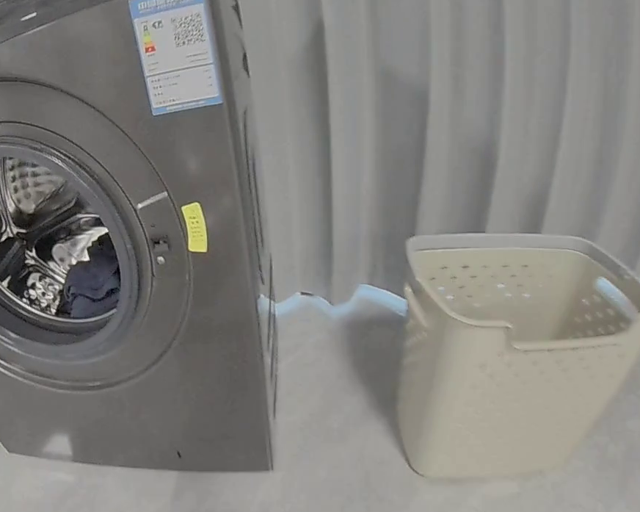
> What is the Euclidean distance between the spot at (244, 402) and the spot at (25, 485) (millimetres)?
529 millimetres
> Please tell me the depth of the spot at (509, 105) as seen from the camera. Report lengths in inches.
36.0 inches
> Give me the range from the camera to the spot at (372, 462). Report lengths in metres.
0.650 metres
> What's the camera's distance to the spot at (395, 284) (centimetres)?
112.6 centimetres
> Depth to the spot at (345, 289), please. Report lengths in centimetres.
110.6 centimetres
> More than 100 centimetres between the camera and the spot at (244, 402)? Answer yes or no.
no
